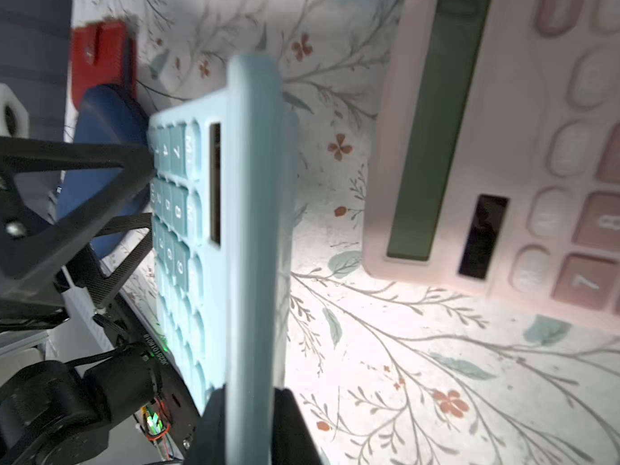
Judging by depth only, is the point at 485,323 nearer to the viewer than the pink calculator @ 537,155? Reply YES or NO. NO
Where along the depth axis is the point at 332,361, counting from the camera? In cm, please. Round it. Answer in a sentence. Seen from the camera, the point at 332,361 lies at a depth of 22 centimeters.
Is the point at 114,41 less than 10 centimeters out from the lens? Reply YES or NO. NO
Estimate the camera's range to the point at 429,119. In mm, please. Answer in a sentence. The z-distance from the camera to the point at 429,119 is 136 millimeters.
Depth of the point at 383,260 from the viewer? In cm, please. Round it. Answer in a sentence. The camera is separated from the point at 383,260 by 15 centimeters.
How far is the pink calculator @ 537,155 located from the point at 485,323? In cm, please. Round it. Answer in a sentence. The pink calculator @ 537,155 and the point at 485,323 are 8 centimeters apart.
